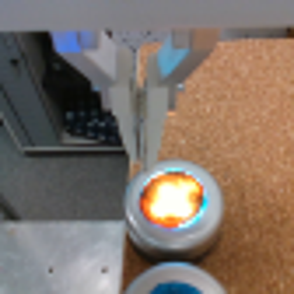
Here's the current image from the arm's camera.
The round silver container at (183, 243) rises 4 centimeters from the table.
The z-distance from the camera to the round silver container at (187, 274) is 21 centimeters.
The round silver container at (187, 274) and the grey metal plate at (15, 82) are 146 centimeters apart.
